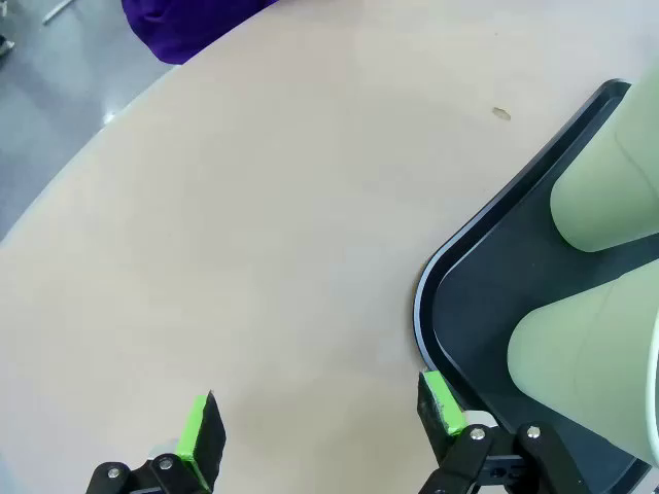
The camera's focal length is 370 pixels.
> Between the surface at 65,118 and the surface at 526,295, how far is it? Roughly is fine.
1608 millimeters
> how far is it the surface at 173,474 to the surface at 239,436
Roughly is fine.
173 millimeters
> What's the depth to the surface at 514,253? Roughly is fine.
236 millimeters
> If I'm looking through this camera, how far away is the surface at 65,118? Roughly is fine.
1171 millimeters
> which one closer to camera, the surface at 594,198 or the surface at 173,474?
The surface at 173,474
